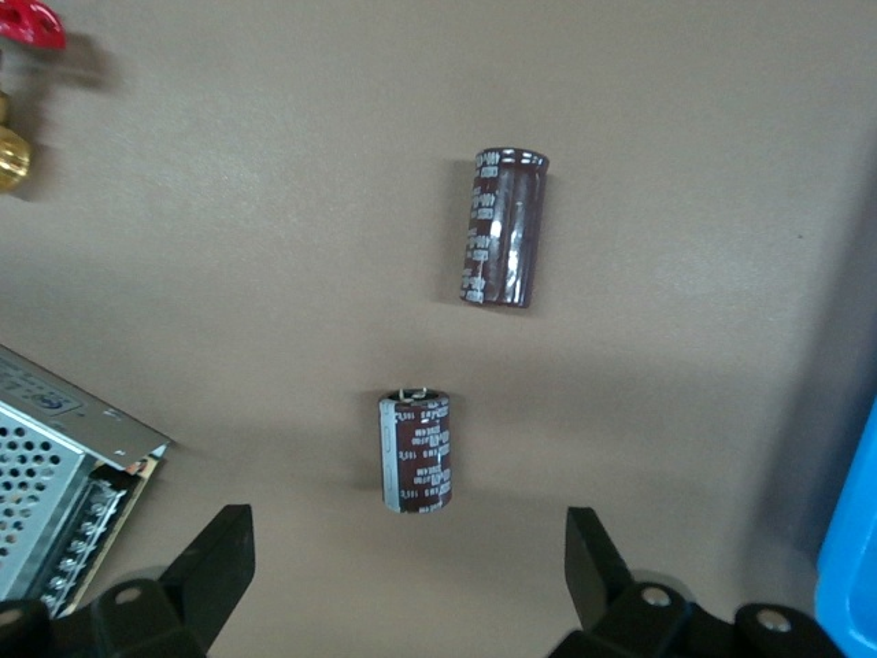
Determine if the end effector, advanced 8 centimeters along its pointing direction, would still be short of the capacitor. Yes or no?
no
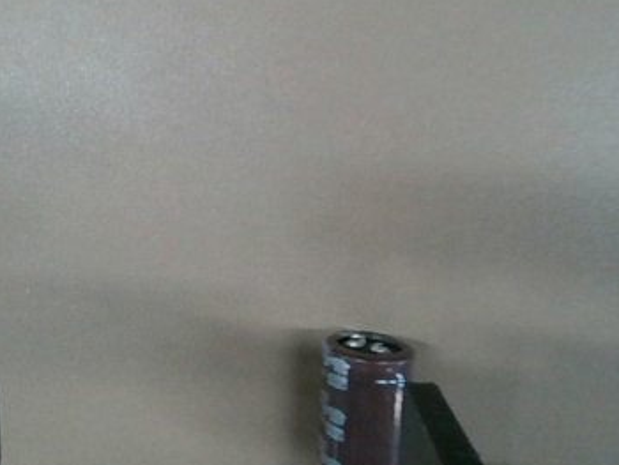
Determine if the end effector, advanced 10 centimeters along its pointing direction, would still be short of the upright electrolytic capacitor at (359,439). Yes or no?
no
